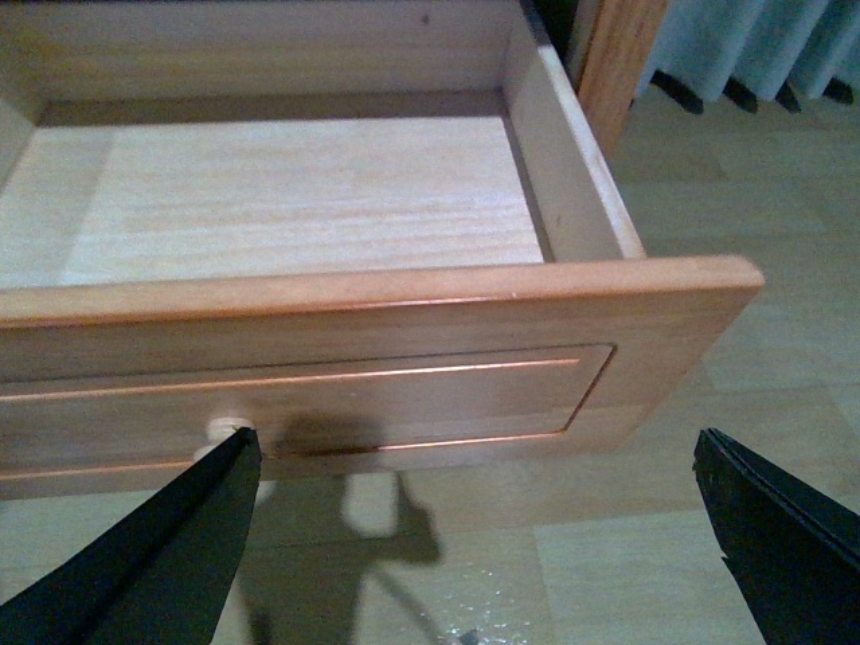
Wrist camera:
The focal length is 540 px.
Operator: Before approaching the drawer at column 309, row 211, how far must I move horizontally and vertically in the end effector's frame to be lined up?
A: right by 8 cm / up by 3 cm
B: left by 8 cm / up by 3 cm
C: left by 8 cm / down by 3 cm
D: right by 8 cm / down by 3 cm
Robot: C
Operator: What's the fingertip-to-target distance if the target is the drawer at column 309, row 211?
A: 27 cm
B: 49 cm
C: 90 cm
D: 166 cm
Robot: A
